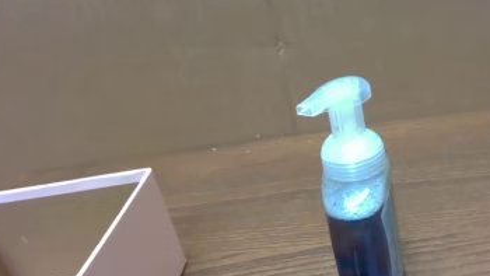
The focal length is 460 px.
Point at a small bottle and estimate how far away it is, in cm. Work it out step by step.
Pixel: (357, 196)
Edge pixels: (325, 209), (390, 193)
Size in the image = sqrt((390 - 325)**2 + (209 - 193)**2) = 67 px
Real size ~ 4.4 cm
Distance = focal length * real size / size in the image = 460 * 4.4 / 67 = 30.2 cm
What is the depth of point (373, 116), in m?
0.616
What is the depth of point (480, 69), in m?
0.566
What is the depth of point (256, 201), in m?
0.507
